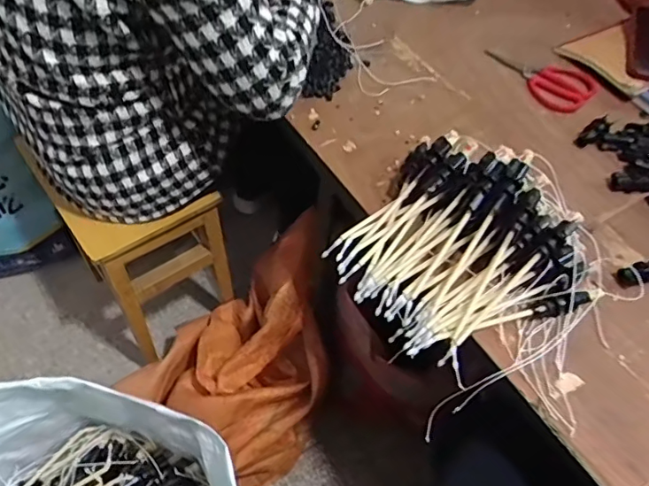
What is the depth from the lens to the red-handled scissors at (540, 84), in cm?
78.0
